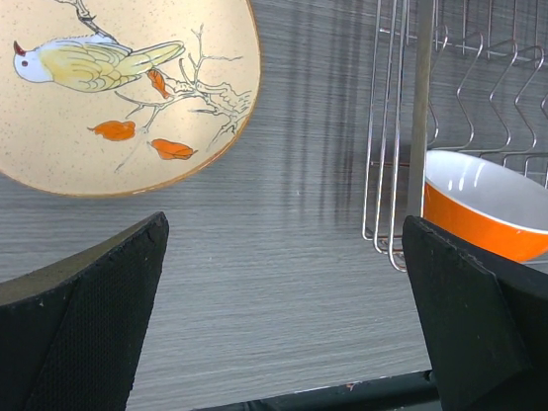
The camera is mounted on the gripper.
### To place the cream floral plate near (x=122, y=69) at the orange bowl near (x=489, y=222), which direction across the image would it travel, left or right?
right

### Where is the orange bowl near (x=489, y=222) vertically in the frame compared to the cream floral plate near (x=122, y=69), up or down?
down

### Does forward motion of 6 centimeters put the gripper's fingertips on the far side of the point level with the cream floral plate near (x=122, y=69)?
nope

